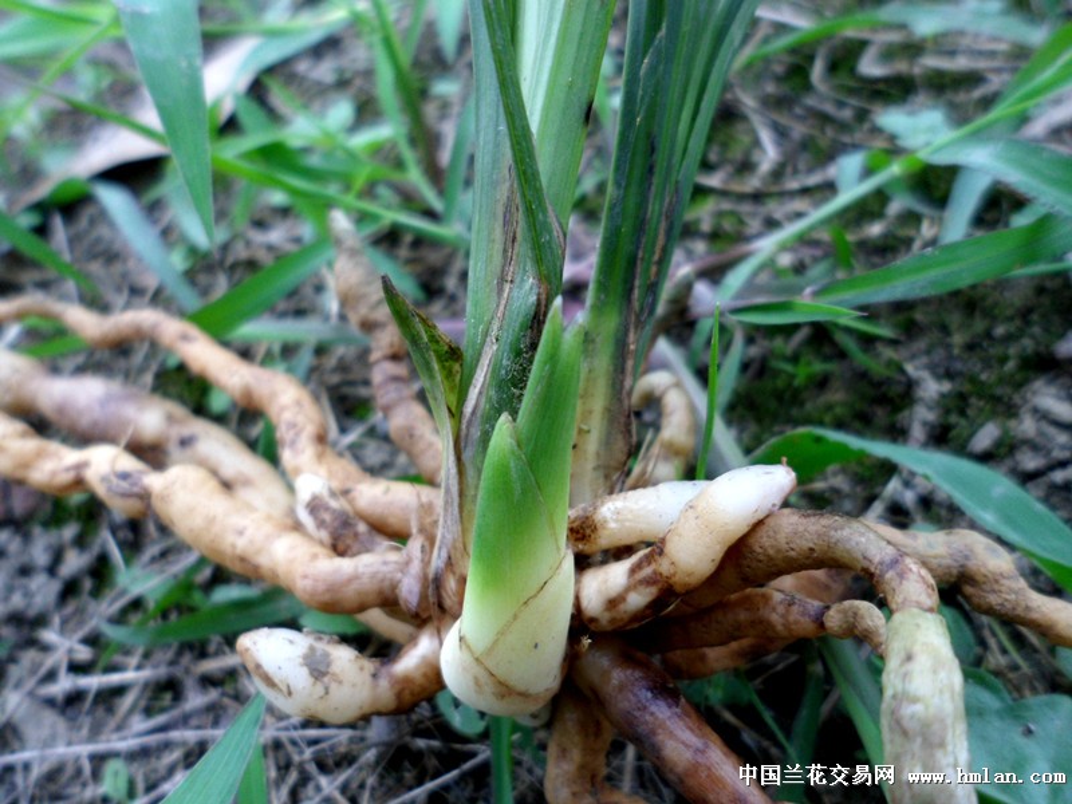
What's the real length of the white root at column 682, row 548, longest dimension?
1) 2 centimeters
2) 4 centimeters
1
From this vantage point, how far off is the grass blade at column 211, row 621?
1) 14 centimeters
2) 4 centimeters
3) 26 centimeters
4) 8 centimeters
1
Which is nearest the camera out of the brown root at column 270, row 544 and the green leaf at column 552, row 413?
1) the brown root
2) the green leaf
2
